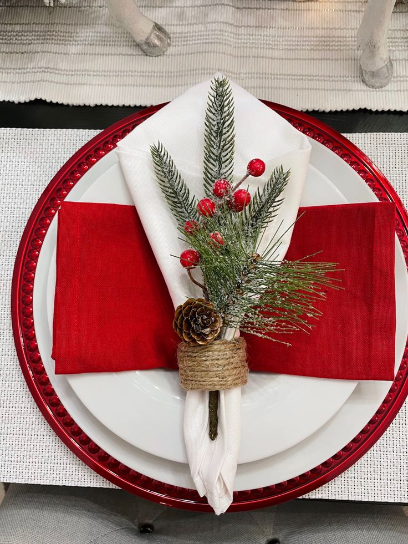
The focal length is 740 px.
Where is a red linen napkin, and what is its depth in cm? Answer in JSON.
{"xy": [144, 310], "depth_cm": 60.8}
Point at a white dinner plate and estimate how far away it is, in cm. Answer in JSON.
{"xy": [163, 388], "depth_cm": 60.5}
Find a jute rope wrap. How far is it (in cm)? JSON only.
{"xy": [213, 365], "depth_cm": 56.1}
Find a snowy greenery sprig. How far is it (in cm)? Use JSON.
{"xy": [239, 235], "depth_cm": 54.4}
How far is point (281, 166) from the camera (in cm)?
57.7
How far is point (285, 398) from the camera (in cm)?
59.5
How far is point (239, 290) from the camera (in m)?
0.546
